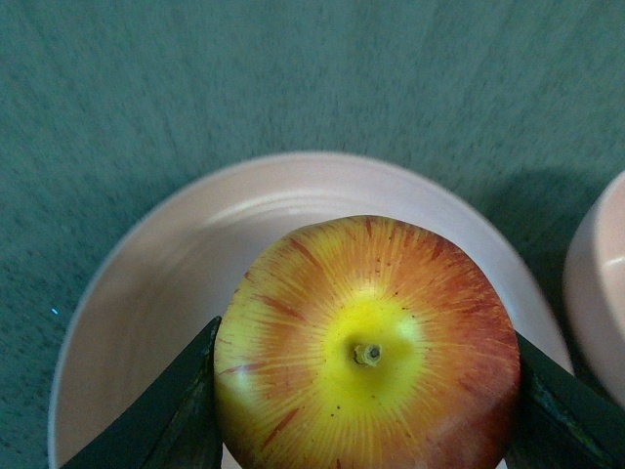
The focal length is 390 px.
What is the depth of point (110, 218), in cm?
20.8
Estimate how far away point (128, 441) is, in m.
0.061
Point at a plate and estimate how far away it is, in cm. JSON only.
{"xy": [172, 274], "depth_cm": 17.9}
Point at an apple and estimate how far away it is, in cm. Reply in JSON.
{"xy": [367, 349], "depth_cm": 7.6}
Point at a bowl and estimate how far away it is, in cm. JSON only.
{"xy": [596, 256], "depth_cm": 14.6}
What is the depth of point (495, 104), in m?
0.266
